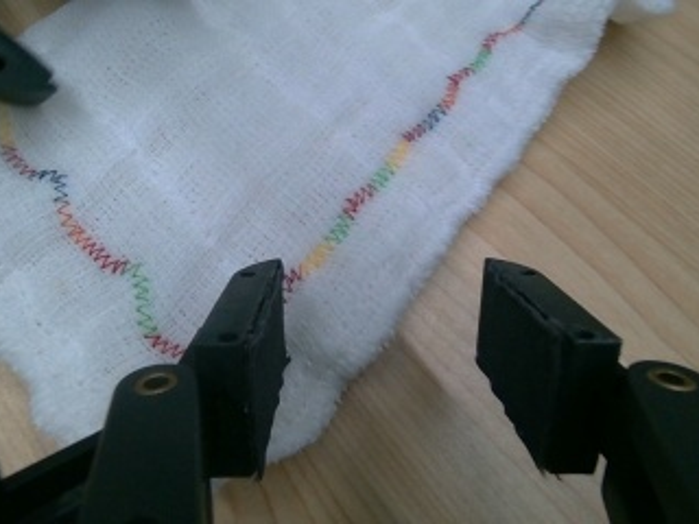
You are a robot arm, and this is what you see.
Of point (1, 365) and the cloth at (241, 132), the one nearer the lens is point (1, 365).
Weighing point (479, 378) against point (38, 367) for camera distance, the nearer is point (38, 367).
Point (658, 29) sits 19.6 cm from the camera.
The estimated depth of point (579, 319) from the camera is 7.2 cm.
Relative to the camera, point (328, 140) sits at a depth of 13.7 cm.
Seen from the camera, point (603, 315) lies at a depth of 13.6 cm.
